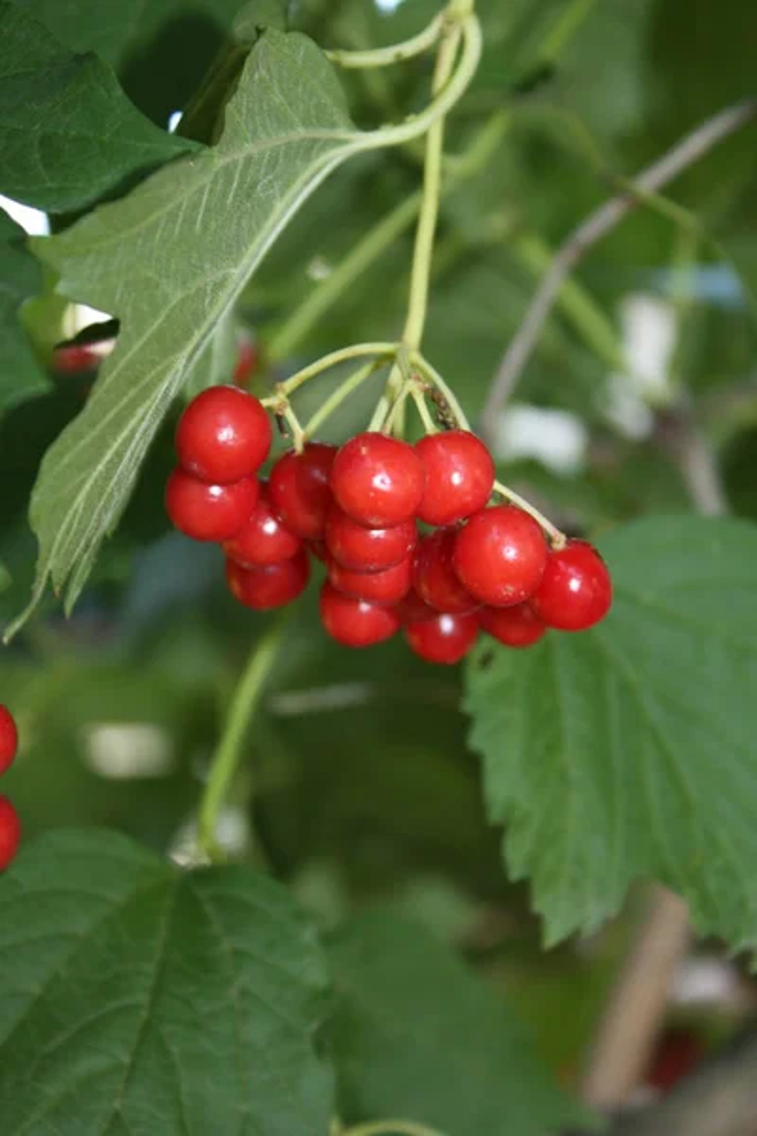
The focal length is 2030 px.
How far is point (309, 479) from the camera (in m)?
0.195
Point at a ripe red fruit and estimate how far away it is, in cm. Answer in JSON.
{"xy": [500, 555], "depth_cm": 18.6}
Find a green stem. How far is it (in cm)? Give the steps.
Location: (430, 203)
Edge pixels: (411, 347), (453, 29)
Apparent span = √((453 - 411)² + (347 - 29)²) = 321 px
Actual span ≈ 3.0 cm
Depth = focal length · actual span / apparent span = 2030 · 3.0 / 321 = 19.0 cm
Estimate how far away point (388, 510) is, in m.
0.181
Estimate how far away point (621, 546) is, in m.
0.257
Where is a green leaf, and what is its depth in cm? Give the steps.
Location: (180, 281)
Edge pixels: (38, 593), (311, 42)
Apparent span = √((311 - 38)² + (593 - 42)²) = 615 px
Actual span ≈ 5.4 cm
Depth = focal length · actual span / apparent span = 2030 · 5.4 / 615 = 17.8 cm
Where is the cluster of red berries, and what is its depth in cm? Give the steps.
Location: (379, 534)
Edge pixels: (178, 466), (606, 610)
Apparent span = √((606 - 178)² + (610 - 466)²) = 452 px
Actual span ≈ 4.3 cm
Depth = focal length · actual span / apparent span = 2030 · 4.3 / 452 = 19.3 cm
